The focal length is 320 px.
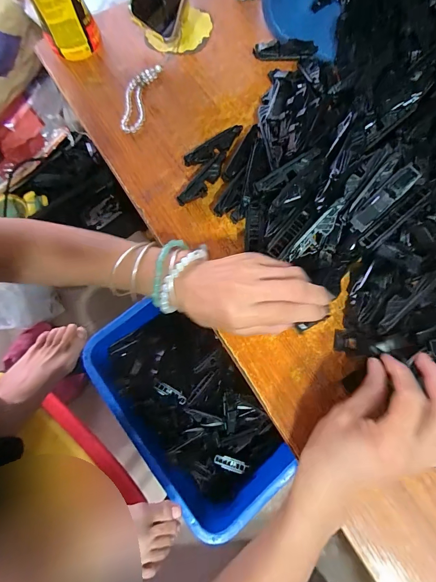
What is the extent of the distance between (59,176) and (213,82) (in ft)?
1.621

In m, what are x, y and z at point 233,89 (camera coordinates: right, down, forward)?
(0.020, -0.263, 0.399)

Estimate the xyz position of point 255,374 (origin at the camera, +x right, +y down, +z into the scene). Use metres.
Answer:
(0.036, 0.079, 0.317)

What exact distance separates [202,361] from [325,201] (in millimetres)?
440

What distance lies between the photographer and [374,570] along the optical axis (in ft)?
0.892

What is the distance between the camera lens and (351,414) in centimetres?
24.6

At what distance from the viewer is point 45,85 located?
80.0 cm

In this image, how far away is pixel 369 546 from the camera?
0.275 metres

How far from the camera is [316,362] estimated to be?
1.039 ft

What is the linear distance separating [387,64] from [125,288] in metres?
0.380

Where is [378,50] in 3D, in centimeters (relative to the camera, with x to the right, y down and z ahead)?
(18.9, -28.4, 35.3)

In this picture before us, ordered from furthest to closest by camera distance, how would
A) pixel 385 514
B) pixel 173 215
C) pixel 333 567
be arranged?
1. pixel 333 567
2. pixel 173 215
3. pixel 385 514

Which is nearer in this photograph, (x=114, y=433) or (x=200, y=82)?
(x=200, y=82)

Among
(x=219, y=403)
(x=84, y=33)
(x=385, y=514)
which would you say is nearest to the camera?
(x=385, y=514)

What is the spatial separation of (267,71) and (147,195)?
0.773 ft

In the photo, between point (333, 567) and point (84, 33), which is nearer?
point (84, 33)

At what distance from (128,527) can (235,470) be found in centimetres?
23.1

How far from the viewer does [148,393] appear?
2.126ft

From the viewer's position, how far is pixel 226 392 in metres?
0.660

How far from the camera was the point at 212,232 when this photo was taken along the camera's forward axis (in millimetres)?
354

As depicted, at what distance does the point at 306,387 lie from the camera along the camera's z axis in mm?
313

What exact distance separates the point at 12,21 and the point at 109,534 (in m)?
0.801

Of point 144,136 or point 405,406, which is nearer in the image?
point 405,406
